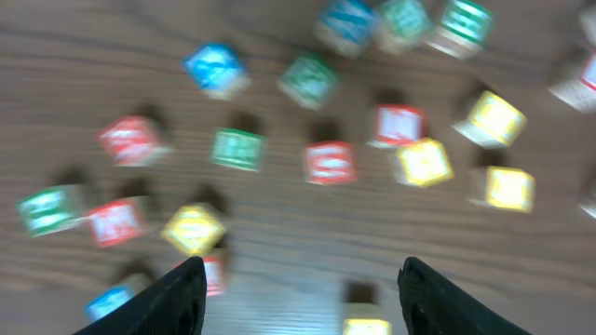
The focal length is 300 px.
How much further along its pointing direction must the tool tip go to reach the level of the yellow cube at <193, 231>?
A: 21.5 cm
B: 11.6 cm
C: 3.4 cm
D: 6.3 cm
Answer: B
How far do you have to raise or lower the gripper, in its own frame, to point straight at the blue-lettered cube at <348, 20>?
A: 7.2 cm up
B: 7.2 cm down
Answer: A
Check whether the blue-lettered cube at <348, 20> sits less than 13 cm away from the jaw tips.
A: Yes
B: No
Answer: B
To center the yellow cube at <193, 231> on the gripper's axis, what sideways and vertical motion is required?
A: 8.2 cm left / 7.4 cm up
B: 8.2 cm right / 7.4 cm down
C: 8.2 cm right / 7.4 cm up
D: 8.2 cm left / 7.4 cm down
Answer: D
